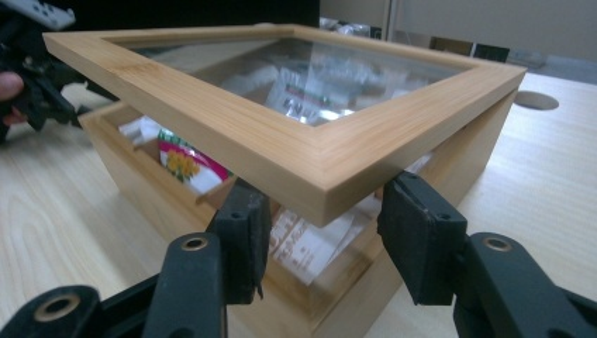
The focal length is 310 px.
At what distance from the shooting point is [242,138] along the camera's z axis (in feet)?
0.268

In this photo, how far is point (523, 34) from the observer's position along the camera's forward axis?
129.0 cm

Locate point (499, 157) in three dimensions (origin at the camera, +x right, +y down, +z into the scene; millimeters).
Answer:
(183, -12, 275)

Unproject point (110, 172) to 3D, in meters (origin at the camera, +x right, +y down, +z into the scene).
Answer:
(-0.152, 0.002, 0.248)

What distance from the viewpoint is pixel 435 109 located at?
0.392 feet

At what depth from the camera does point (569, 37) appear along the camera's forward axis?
3.978 ft

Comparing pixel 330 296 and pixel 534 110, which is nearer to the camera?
pixel 330 296

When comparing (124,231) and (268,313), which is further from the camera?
(124,231)

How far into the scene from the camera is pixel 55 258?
217 millimetres

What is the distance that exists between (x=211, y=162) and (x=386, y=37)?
66.60 inches

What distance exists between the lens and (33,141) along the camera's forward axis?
34.4 centimetres

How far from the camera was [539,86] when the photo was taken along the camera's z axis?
377 mm

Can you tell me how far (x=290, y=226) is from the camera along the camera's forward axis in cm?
18.3

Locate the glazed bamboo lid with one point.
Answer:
(310,151)

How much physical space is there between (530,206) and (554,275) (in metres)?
0.059

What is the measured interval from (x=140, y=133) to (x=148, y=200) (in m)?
0.051

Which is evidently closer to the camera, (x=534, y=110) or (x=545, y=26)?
(x=534, y=110)
